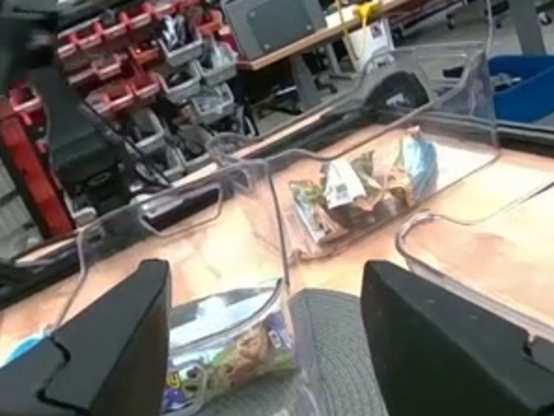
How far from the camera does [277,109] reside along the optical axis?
271.7cm

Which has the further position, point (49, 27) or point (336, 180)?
point (336, 180)

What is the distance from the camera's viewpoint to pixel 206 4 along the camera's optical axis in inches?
90.49

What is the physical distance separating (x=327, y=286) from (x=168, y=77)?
192.8 cm

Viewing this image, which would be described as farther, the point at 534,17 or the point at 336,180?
the point at 534,17

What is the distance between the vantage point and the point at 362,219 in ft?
1.795

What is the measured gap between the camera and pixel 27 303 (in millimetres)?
705

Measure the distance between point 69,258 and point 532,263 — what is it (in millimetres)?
533

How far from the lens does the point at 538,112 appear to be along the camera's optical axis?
2762 mm

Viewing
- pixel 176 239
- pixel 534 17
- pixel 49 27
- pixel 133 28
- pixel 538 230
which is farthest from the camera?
pixel 534 17

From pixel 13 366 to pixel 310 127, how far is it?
2.634ft

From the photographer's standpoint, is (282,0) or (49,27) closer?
(49,27)

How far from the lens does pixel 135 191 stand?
0.776 meters

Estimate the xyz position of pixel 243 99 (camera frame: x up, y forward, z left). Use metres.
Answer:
(0.451, 2.490, 0.147)

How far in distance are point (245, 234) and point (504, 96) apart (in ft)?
7.688

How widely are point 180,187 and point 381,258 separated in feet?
1.186

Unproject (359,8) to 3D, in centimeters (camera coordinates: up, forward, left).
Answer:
(79.5, 240.6, -31.8)

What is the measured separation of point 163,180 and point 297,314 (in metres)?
0.447

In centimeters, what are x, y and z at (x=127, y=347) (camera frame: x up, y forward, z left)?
(-1.6, 6.9, 1.8)

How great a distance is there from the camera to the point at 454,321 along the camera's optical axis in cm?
8.3

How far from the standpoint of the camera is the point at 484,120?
2.047 feet

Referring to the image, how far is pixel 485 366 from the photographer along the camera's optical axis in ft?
0.236

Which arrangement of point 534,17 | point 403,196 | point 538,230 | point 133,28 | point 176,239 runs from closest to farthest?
point 538,230
point 403,196
point 176,239
point 133,28
point 534,17
